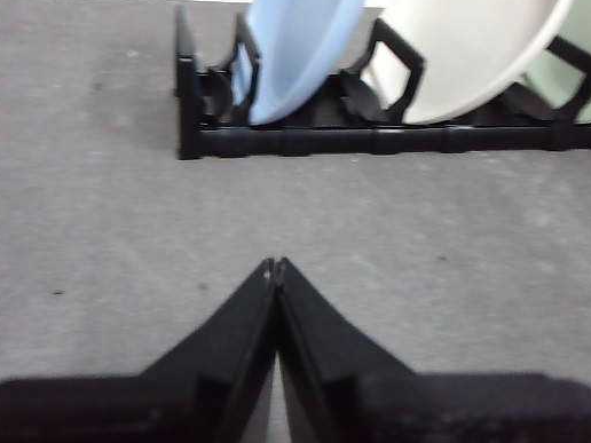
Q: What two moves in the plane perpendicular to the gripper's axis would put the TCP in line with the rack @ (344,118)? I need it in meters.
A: right by 0.059; down by 0.042
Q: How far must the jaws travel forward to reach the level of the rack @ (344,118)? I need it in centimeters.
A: 31.7
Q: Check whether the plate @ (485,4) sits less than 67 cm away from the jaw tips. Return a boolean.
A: true
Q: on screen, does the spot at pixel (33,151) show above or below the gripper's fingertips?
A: above
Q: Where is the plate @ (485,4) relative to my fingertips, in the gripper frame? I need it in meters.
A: right by 0.173; up by 0.049; forward by 0.338
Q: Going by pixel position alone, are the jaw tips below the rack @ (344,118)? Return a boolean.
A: true
